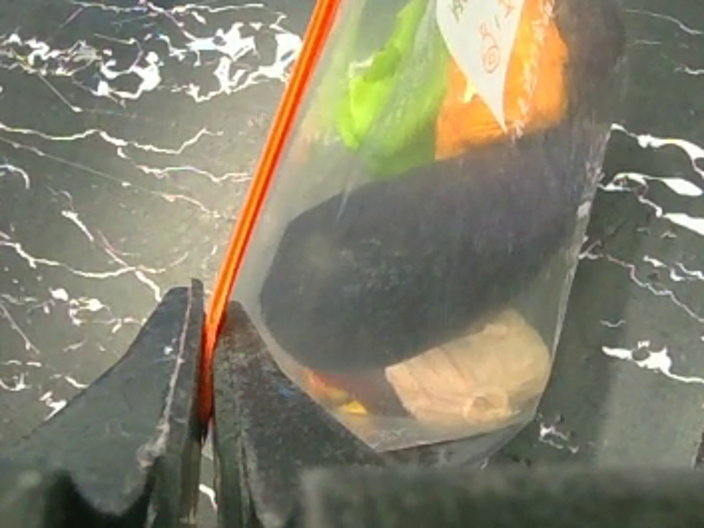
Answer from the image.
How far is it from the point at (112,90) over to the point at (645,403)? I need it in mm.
The estimated distance from the point at (645,403) to the point at (112,90) is 316 millimetres.

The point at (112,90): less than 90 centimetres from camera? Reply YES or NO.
YES

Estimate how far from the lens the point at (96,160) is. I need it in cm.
Seen from the camera, the point at (96,160) lies at a depth of 46.7 centimetres.

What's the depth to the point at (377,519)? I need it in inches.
Measured from the camera, the point at (377,519) is 1.4 inches away.

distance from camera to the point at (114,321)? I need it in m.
The point at (114,321) appears at a camera distance of 0.435 metres.

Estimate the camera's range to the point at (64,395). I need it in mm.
The point at (64,395) is at a depth of 428 millimetres.

